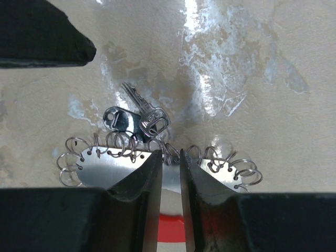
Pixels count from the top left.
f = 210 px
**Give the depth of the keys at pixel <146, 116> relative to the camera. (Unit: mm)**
180 millimeters from the camera.

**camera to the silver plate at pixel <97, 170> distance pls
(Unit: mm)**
192 millimeters.

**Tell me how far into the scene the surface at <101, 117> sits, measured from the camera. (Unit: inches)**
Approximately 7.2 inches.

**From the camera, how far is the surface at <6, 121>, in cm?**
Maybe 18.8 centimeters.

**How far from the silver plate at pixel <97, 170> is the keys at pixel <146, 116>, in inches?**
Looks like 2.7 inches.

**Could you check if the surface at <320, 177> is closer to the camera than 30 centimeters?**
Yes

